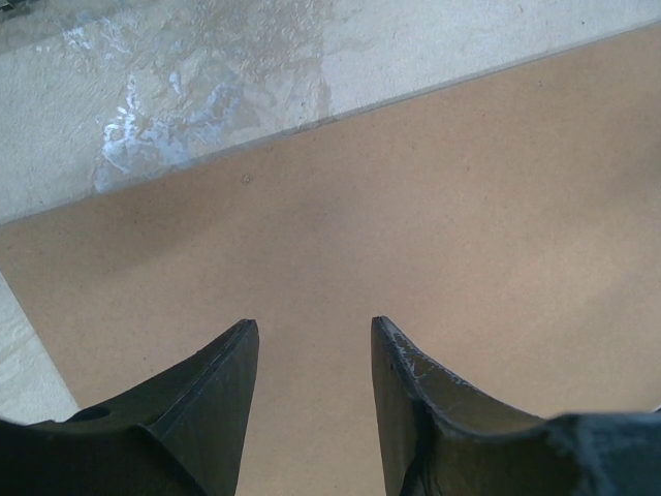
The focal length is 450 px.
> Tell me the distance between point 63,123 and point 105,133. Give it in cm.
1.6cm
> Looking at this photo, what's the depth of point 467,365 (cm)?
29.0cm
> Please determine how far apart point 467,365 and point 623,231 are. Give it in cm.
14.9cm
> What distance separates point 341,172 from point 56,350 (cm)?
16.0cm
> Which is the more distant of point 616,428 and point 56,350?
point 56,350
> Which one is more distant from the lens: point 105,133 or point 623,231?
point 623,231
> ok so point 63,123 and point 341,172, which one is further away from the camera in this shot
point 341,172
